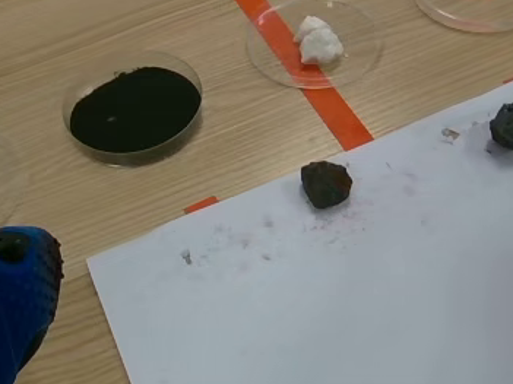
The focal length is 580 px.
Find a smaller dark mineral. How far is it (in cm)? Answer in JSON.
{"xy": [326, 181], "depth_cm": 31.0}
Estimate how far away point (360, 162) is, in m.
0.333
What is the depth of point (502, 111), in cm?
32.5
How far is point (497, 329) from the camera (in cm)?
27.7
